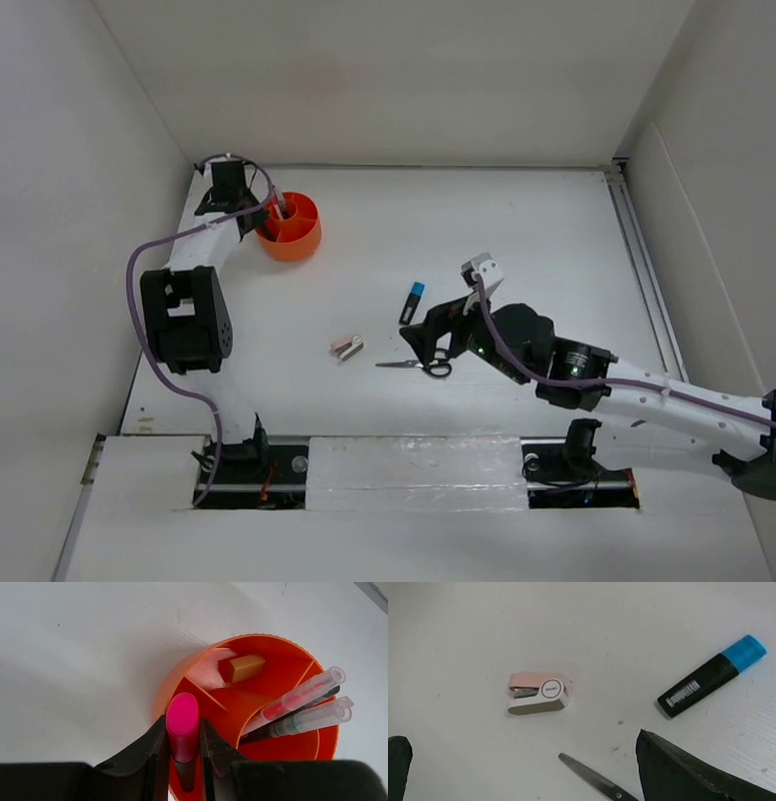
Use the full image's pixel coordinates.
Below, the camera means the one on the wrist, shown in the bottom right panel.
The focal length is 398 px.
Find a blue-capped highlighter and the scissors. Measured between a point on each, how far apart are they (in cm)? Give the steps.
Blue-capped highlighter: at (712, 675), depth ≈ 36.4 cm
Scissors: at (614, 799), depth ≈ 36.1 cm
Offset in the image plane ≈ 14.5 cm
Depth offset = 36.4 − 36.1 = 0.3 cm
Distance = √(offset in the image plane² + depth offset²) = √(14.5² + 0.3²) = 14.5 cm
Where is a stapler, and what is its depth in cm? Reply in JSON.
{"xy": [539, 694], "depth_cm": 40.3}
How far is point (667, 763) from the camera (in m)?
0.115
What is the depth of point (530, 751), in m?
0.410
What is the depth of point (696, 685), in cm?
36.6
